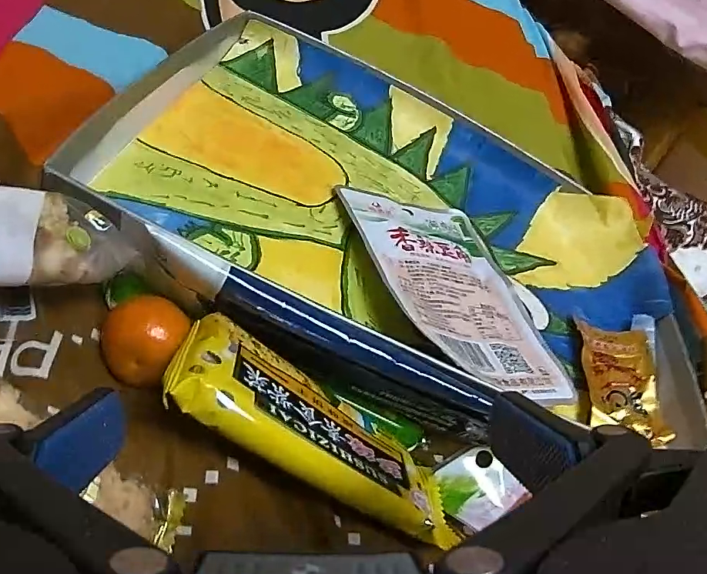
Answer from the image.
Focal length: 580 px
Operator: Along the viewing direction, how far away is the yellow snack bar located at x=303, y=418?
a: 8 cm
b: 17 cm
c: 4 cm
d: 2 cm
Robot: b
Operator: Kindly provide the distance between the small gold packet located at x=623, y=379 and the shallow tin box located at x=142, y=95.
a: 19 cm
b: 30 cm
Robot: b
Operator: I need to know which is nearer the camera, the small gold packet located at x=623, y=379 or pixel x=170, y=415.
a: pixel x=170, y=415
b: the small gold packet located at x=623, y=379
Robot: a
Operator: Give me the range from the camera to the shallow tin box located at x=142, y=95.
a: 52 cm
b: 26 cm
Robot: b
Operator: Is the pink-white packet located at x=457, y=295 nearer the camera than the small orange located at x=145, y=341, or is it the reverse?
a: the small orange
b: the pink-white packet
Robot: a
